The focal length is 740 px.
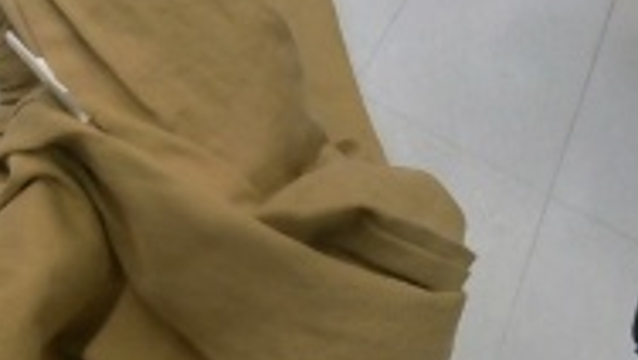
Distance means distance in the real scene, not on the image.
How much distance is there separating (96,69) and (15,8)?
3.1 centimetres

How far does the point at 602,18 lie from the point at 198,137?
0.28m

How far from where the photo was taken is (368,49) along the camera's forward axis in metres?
0.34

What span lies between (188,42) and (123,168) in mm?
45

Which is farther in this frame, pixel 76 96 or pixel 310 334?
pixel 76 96

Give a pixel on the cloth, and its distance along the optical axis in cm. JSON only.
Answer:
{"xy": [191, 239], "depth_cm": 17.2}

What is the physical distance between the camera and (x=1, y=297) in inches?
6.61

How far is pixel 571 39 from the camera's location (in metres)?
0.39

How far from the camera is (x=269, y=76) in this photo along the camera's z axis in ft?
0.66

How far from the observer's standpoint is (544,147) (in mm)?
333

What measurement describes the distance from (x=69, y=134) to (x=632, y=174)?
10.01 inches

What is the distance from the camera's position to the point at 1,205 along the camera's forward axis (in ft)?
0.61

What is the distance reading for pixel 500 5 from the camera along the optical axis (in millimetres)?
387

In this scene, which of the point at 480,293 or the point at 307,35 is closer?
the point at 480,293

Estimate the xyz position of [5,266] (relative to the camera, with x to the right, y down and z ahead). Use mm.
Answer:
(-77, 21, 172)

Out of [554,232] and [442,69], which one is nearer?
[554,232]

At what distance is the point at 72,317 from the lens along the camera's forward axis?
0.624 feet

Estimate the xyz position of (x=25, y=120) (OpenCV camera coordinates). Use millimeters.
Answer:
(-76, -16, 187)

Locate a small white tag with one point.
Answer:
[42, 73]
